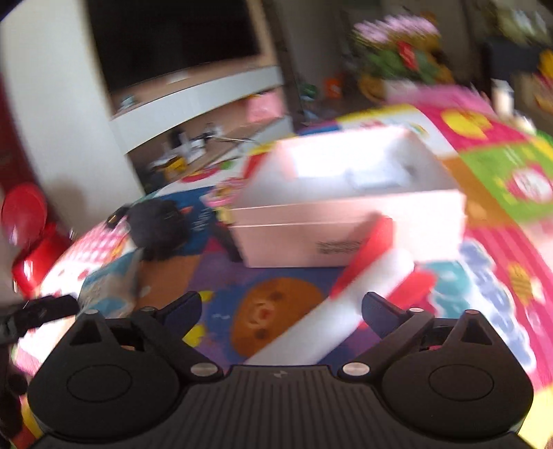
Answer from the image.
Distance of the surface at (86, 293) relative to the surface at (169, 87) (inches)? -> 62.8 inches
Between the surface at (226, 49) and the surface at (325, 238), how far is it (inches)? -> 81.1 inches
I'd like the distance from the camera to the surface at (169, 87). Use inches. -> 53.2 inches
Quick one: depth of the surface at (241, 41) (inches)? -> 67.6 inches
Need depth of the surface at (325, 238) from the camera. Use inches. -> 8.4 inches
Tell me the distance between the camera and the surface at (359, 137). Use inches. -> 13.0 inches
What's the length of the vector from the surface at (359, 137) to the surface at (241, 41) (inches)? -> 81.5 inches
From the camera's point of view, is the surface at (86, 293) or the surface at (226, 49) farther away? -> The surface at (226, 49)
